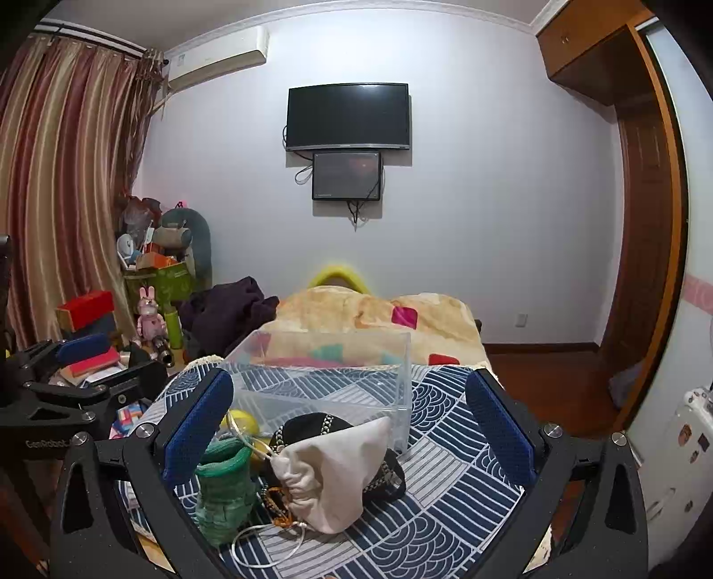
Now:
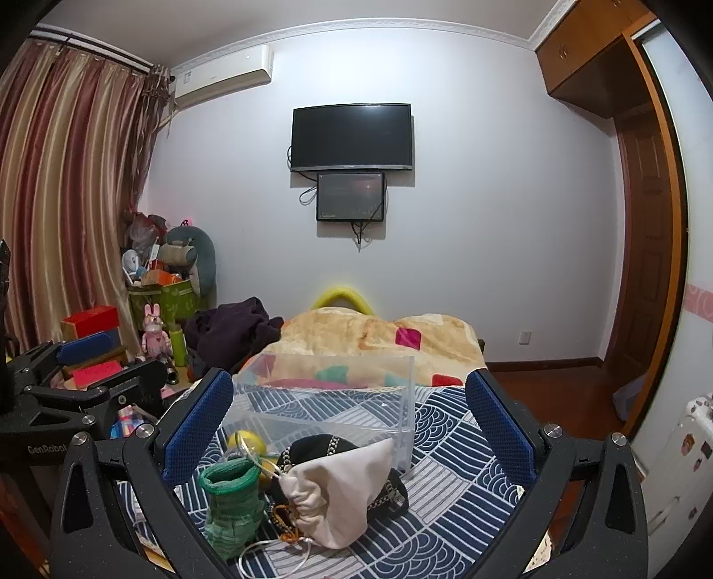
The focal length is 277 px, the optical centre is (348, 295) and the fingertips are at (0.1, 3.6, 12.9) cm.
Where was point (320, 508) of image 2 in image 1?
[313, 490]
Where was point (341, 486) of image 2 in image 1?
[335, 467]
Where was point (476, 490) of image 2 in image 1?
[475, 472]
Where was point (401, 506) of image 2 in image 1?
[398, 488]
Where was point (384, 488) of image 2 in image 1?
[380, 469]
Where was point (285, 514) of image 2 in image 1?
[278, 497]
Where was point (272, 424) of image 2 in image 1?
[266, 403]
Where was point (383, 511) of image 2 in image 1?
[380, 494]
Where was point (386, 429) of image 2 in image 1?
[382, 407]
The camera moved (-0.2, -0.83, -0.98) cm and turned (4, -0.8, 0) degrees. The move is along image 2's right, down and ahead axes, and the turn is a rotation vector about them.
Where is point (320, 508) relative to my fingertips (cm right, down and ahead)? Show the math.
In image 1: (313, 490)
Lens distortion: too large to triangulate
Depth: about 17.7 cm
Right of the camera: about -2.3 cm
Down from the camera: about 17.5 cm
From the fingertips = (right, down, depth) - fingertips = (-2.3, 17.5, 17.7) - (0.1, 3.6, 12.9) = (-2.4, 13.9, 4.8) cm
Between the fingers? no
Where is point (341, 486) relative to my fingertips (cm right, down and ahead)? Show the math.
In image 1: (335, 467)
Lens distortion: too large to triangulate
Depth: about 17.3 cm
Right of the camera: about -0.6 cm
Down from the camera: about 14.5 cm
From the fingertips = (right, down, depth) - fingertips = (-0.6, 14.5, 17.3) - (0.1, 3.6, 12.9) = (-0.7, 10.9, 4.4) cm
Between the fingers? no
